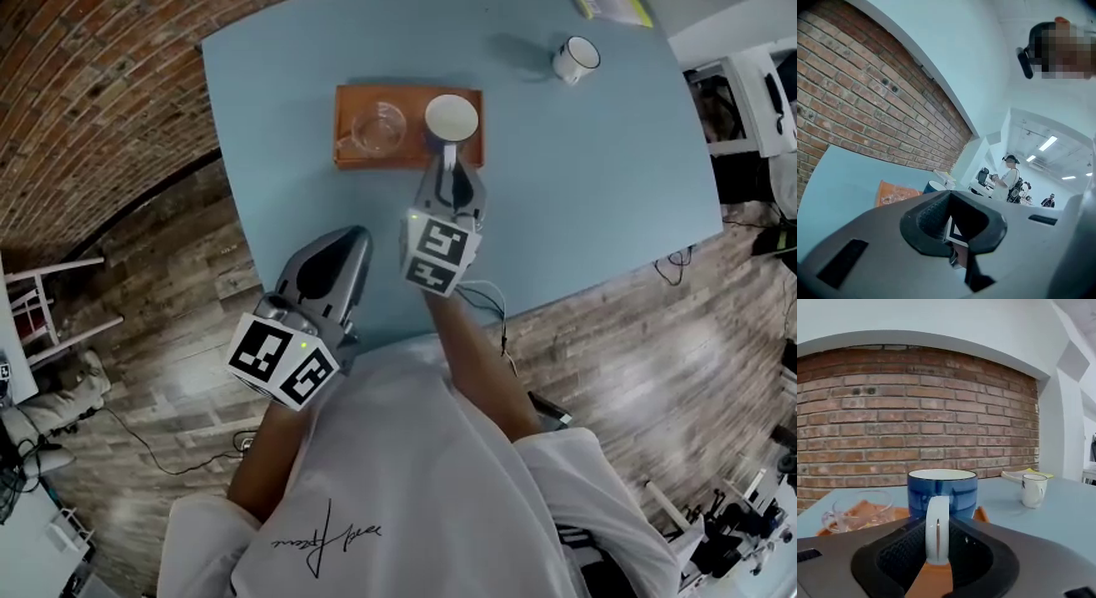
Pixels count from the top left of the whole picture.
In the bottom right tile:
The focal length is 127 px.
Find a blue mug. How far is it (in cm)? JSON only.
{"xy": [941, 490], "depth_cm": 11.3}
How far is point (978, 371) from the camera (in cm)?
61.0
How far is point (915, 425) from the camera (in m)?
0.561
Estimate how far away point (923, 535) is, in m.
0.090
